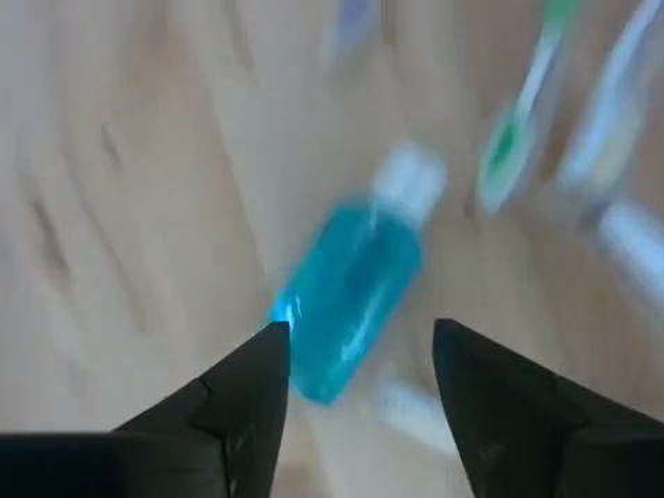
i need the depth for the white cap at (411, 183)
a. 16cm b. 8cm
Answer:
a. 16cm
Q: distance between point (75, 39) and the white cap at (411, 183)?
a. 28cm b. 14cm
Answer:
b. 14cm
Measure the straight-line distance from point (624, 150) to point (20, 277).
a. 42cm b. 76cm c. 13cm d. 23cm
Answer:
d. 23cm
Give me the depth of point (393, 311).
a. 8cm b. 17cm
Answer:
b. 17cm
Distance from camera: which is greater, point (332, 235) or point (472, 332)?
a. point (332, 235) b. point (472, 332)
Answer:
a. point (332, 235)
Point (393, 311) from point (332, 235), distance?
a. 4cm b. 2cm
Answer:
a. 4cm
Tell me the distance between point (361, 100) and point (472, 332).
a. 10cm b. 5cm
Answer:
a. 10cm
